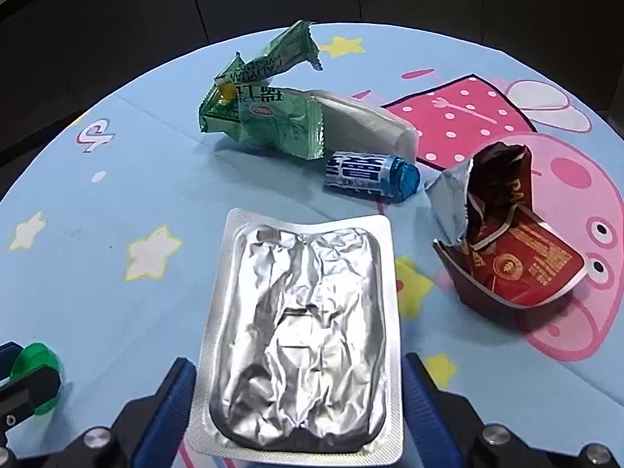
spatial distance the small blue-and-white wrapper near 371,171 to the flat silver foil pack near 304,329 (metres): 0.10
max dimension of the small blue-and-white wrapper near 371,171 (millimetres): 50
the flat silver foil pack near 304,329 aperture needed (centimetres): 6
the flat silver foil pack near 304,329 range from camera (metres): 0.12
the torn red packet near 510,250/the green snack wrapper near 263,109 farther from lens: green snack wrapper
